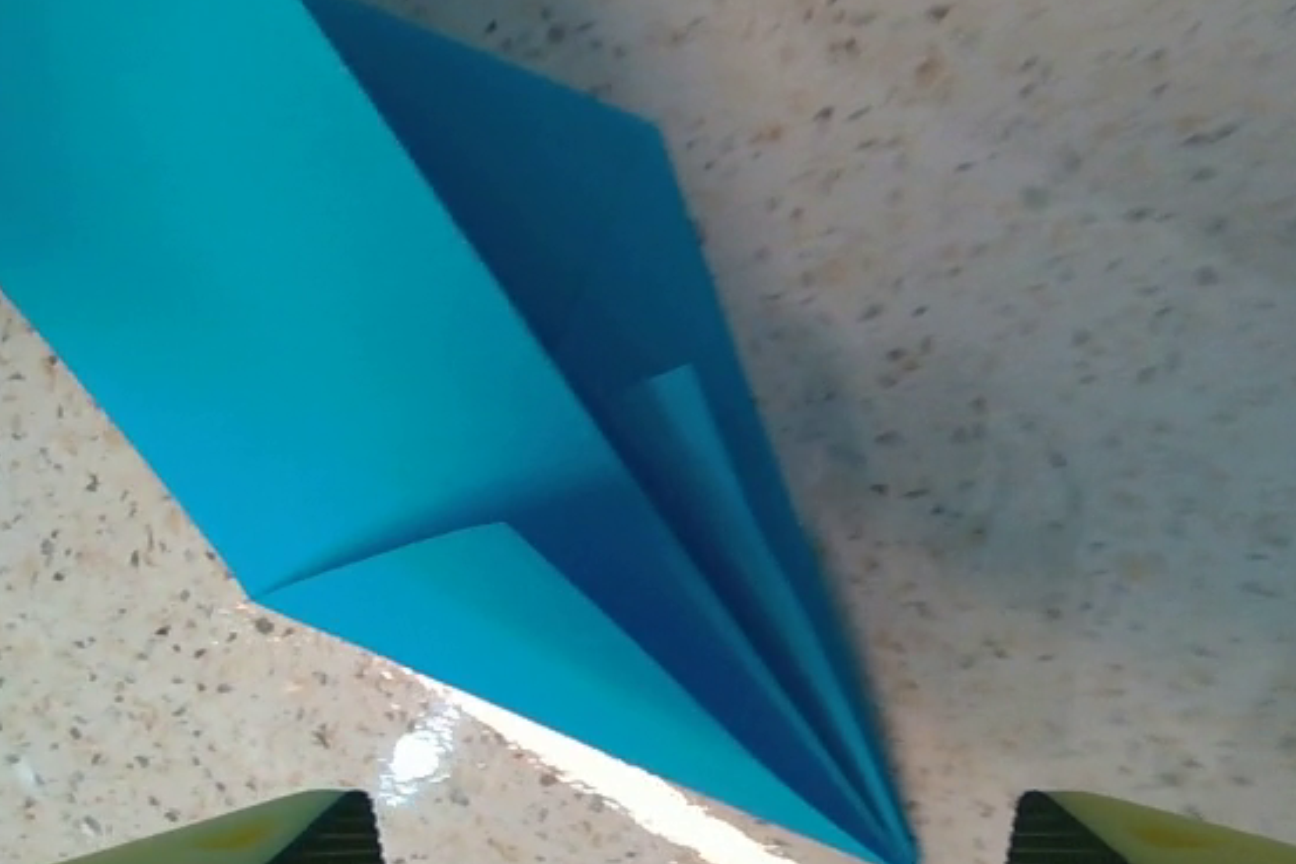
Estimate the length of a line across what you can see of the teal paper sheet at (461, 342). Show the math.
Real size ~ 10.1 cm
Opposite edges: (323, 627), (582, 97)
Size in pixels = sqrt((582 - 323)**2 + (627 - 97)**2) = 590 px
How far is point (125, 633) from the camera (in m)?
0.183
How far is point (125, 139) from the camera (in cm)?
13.2
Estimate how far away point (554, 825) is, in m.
0.167
